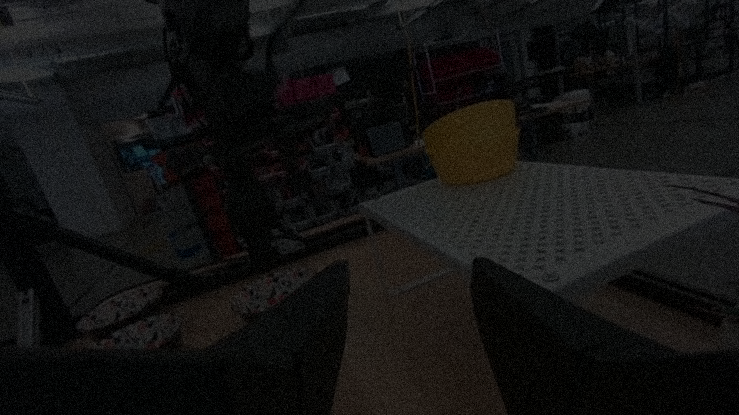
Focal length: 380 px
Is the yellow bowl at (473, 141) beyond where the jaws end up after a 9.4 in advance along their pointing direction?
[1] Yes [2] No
1
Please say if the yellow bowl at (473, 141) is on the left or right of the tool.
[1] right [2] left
1
